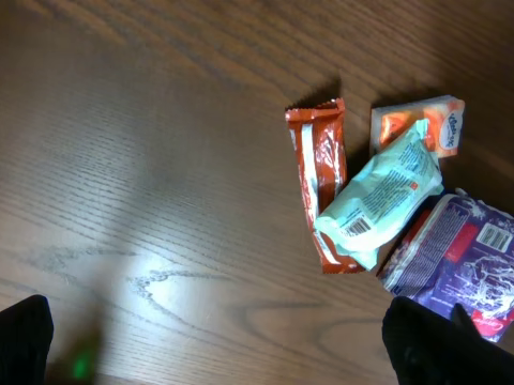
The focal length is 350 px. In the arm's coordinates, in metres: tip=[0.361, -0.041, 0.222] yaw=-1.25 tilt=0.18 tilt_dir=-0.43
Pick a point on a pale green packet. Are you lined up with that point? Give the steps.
Pale green packet: at (362, 219)
Where the gripper would land: (183, 148)
Error right in the picture ≈ 0.146 m
Error up in the picture ≈ -0.050 m
Picture right, in the arm's axes = (cos(yaw), sin(yaw)) = (cos(-1.25), sin(-1.25)) = (0.315, -0.949)
Picture up, in the arm's axes = (-sin(yaw), cos(yaw)) = (0.949, 0.315)
Move = error right * picture right + error up * picture up = 0.146 * (0.315, -0.949) + (-0.050) * (0.949, 0.315) = (-0.001, -0.154) m
New position = tip + move = (0.361, -0.041) + (-0.001, -0.154) = (0.360, -0.195) m
Length of the move = sqrt((-0.001)^2 + (-0.154)^2) = 0.154 m
Lined up (within 0.02 m)? 0.154 >= 0.02, so no
